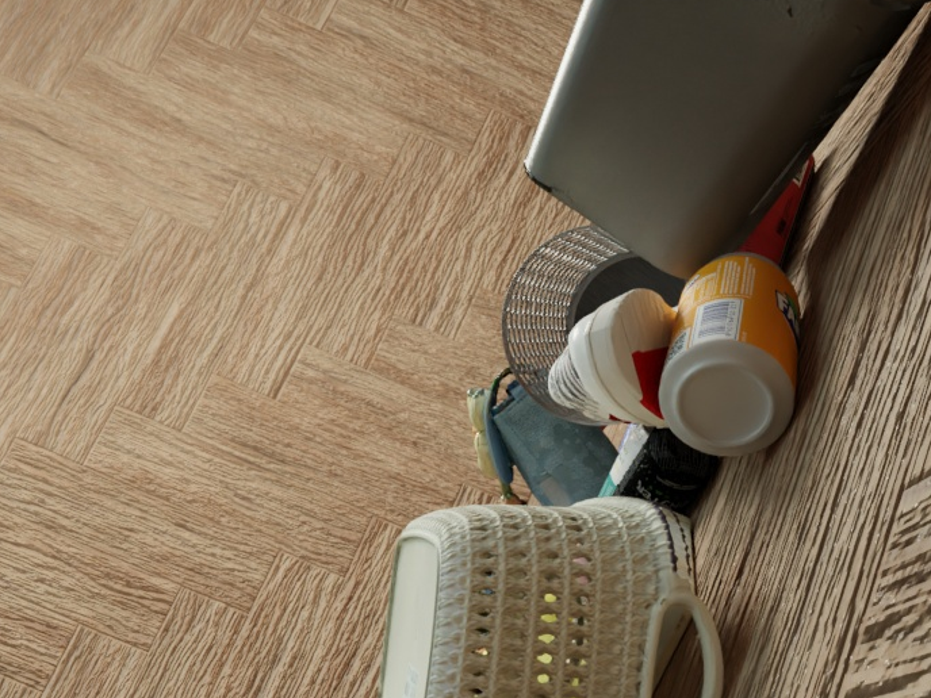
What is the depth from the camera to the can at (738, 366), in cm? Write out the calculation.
Edges: (729, 253), (729, 456)
Actual size across the line of sight ≈ 12.6 cm
Size in pixels = 456 − 253 = 203 px
Focal length ≈ 1240 px
Depth = focal length × actual size ÷ size in pixels = 1240 × 12.6 ÷ 203 = 77.0 cm
